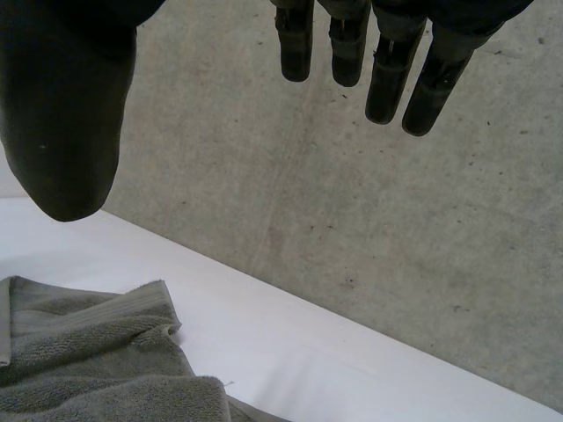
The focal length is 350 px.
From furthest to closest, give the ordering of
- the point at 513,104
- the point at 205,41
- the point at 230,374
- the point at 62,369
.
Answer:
the point at 205,41
the point at 513,104
the point at 230,374
the point at 62,369

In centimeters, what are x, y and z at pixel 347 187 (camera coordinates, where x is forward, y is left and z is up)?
(69.8, -13.8, 4.1)

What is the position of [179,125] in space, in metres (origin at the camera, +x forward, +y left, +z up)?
(0.809, 0.230, 0.194)

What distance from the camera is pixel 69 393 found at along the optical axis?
12.14 inches

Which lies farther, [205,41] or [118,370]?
[205,41]

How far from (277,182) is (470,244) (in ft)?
1.283

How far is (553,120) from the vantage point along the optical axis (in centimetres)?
58.0

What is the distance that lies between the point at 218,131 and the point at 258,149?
10.4cm

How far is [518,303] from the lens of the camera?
2.021ft

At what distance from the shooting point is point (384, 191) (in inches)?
26.58

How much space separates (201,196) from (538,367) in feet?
2.422

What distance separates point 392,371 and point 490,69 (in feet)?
1.802

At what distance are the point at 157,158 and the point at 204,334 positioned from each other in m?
0.479

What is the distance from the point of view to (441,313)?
658mm

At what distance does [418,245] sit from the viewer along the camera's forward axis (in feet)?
2.174

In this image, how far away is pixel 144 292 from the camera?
1.528 ft

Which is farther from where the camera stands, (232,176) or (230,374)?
(232,176)

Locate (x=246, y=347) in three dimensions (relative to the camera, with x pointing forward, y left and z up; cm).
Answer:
(51.6, 4.7, -20.8)

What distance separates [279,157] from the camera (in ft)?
2.423

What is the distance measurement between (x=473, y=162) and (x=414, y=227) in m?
0.156

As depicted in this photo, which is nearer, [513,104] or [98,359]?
[98,359]

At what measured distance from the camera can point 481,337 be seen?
2.096 feet

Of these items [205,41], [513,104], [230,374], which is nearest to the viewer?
[230,374]
